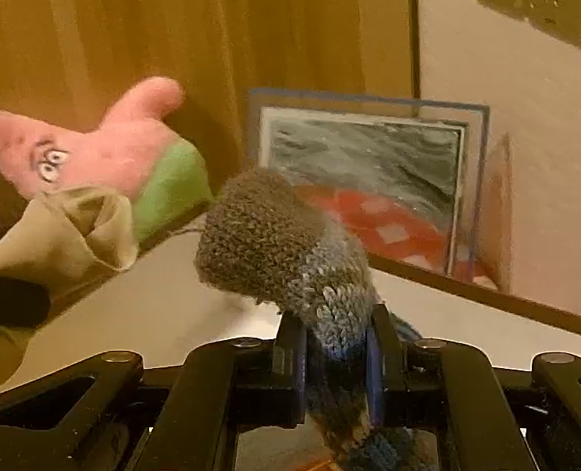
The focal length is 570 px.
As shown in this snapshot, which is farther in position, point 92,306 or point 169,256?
point 169,256

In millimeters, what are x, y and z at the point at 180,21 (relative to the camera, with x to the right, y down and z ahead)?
(-111, -209, 543)

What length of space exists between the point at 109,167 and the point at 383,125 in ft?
0.793

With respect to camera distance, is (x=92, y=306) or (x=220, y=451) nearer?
(x=220, y=451)

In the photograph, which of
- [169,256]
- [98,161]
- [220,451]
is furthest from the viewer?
[98,161]

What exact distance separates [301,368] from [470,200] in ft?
1.250

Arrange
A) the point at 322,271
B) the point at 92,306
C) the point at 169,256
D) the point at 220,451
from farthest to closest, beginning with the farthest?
the point at 169,256 → the point at 92,306 → the point at 322,271 → the point at 220,451

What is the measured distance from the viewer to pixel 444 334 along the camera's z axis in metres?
0.370

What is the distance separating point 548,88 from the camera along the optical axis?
37.1 cm

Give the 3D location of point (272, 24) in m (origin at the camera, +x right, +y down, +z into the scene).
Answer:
(-0.020, -0.211, 0.561)

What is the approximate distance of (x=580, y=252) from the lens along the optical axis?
37.4 cm

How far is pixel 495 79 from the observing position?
45.0 cm

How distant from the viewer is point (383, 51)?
1.956ft

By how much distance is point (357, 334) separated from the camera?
113mm

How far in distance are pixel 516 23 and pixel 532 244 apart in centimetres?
17.7

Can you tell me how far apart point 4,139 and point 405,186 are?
385 mm

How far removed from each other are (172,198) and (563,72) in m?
0.343

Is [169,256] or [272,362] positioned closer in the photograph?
[272,362]

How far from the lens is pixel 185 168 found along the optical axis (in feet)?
1.738

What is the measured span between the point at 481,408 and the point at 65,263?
0.184 metres

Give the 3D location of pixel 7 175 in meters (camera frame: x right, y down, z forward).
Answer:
(-0.286, -0.054, 0.537)

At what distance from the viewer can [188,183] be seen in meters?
0.531

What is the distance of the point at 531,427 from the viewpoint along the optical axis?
0.266ft
